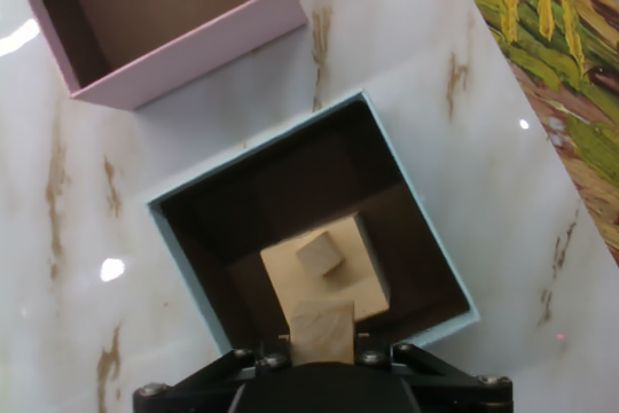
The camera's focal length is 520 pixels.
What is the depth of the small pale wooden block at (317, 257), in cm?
28.1
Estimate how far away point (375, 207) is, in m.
0.35
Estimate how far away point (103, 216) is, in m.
0.38
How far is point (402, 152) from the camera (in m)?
0.35
